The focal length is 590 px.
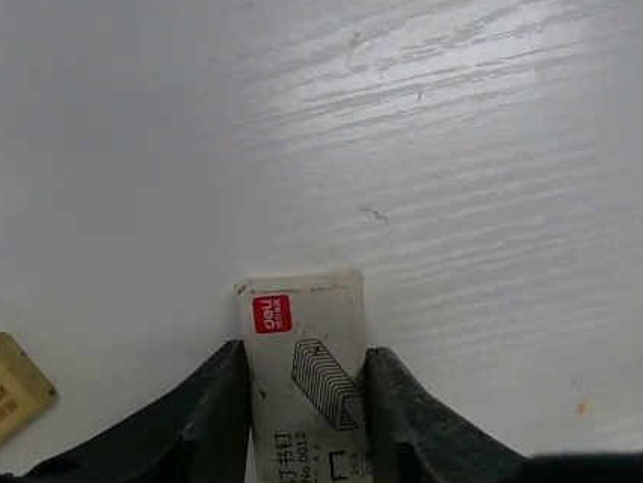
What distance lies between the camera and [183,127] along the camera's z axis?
150mm

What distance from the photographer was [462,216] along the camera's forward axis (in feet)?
0.491

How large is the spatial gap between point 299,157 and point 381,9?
0.134ft

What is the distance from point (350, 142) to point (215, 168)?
34mm

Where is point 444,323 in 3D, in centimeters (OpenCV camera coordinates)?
(3.2, 2.1, 15.0)

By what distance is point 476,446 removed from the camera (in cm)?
8.0

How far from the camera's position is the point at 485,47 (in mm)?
148

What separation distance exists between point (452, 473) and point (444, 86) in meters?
0.106

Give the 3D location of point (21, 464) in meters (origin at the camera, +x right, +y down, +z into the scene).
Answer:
(-0.080, 0.059, 0.153)

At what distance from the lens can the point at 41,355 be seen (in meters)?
0.152

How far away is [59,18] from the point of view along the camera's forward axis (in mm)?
150

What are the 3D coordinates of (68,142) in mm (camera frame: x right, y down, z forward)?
(-63, -24, 151)

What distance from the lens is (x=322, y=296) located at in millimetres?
137

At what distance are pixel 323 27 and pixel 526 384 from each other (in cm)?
10.4

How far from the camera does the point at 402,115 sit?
0.149 m

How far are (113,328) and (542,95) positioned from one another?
0.404 feet

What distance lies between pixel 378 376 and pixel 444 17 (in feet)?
0.293

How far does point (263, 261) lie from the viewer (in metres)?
0.150
